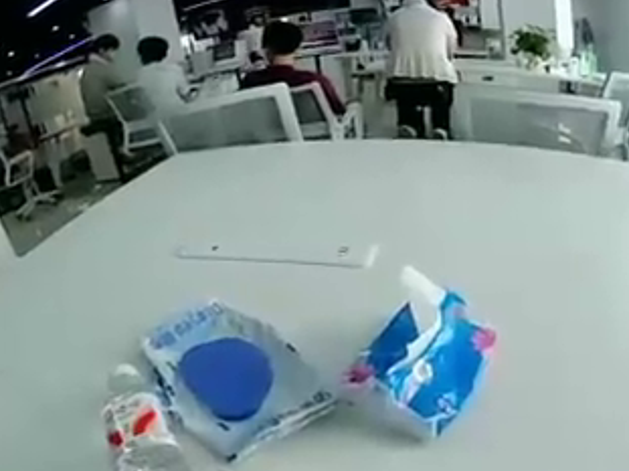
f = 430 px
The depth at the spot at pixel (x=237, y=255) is 61.9 cm.
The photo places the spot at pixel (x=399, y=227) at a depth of 62.9 cm.
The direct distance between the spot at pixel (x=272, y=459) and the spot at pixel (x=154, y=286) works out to 35.2 cm.
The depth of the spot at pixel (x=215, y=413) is 34.2 cm.
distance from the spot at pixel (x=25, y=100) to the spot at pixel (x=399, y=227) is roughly 551.5 cm
